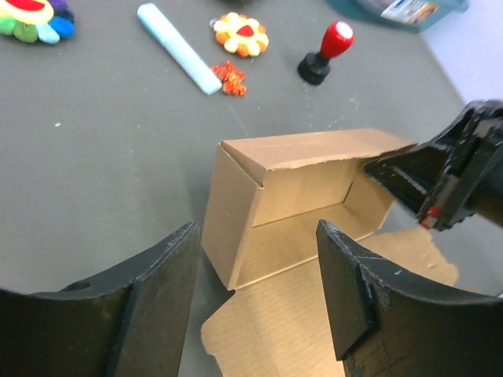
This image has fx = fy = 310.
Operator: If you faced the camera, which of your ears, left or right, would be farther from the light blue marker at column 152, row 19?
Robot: left
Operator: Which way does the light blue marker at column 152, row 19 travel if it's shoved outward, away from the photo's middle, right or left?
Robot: left
